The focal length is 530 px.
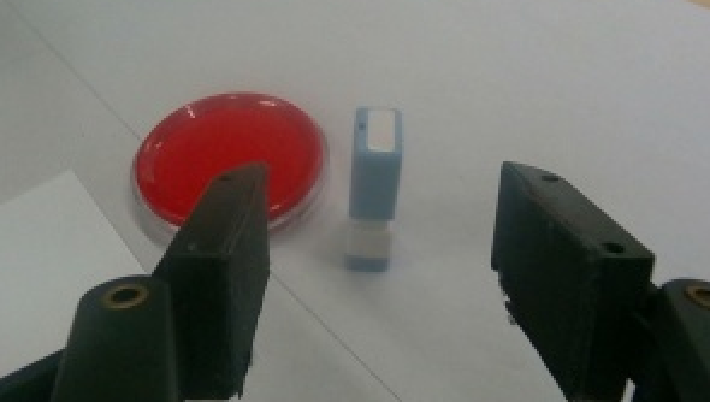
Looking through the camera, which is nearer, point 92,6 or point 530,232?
point 530,232

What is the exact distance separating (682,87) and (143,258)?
26.3cm

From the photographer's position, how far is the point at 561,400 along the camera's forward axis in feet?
0.542

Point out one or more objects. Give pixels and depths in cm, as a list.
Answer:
- stamp [376, 176]: 15.5 cm

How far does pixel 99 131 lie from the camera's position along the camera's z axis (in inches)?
9.46

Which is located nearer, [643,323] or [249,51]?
[643,323]

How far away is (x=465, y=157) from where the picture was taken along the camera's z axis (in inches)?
9.09

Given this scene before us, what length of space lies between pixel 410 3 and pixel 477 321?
0.207 meters

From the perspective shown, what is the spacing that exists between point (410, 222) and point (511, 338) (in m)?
0.056

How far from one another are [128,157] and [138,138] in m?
0.012

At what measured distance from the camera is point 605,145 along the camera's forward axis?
23.6cm

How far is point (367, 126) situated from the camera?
0.509 ft

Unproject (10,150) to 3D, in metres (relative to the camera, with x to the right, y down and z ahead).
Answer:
(-0.158, -0.023, 0.232)

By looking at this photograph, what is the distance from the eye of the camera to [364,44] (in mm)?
286

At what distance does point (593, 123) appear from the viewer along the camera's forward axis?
0.245 metres

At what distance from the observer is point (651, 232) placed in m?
0.206

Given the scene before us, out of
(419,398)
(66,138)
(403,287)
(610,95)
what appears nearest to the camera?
(419,398)

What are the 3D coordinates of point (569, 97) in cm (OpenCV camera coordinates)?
(10.5, -5.1, 25.7)
